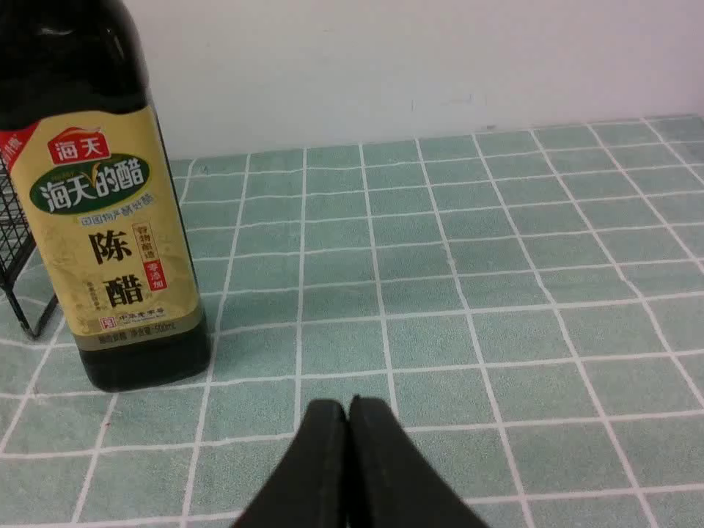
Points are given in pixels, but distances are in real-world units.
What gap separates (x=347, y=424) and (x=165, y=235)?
227 mm

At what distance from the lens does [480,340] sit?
1.187 ft

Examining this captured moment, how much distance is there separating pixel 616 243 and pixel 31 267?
0.391 m

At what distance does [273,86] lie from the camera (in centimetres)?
55.6

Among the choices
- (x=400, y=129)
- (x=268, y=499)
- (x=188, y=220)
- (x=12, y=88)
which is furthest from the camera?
(x=400, y=129)

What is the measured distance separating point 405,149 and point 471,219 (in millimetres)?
129

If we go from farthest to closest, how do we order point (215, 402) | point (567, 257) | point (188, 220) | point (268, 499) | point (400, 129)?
point (400, 129) > point (188, 220) > point (567, 257) > point (215, 402) > point (268, 499)

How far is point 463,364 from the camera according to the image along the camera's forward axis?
34.7 cm

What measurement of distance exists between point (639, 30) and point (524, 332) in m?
0.308

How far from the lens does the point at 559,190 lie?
19.30 inches

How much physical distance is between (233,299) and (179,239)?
0.321 ft

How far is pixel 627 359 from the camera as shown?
342mm

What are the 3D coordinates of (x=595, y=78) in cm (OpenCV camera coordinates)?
(19.8, -15.1, 55.8)

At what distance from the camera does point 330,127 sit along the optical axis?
579mm

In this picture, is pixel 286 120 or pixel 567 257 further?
pixel 286 120

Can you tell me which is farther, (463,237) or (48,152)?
(463,237)

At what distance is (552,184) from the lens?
50.0cm

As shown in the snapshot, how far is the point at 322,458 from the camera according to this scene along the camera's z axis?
0.299 feet

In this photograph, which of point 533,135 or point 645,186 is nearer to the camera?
point 645,186

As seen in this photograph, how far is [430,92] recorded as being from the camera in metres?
0.562

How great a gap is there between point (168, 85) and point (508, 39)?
279 mm

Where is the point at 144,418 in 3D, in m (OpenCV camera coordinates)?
(-0.105, 0.078, 0.331)

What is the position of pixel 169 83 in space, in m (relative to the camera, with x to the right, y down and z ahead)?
(-0.153, -0.151, 0.553)
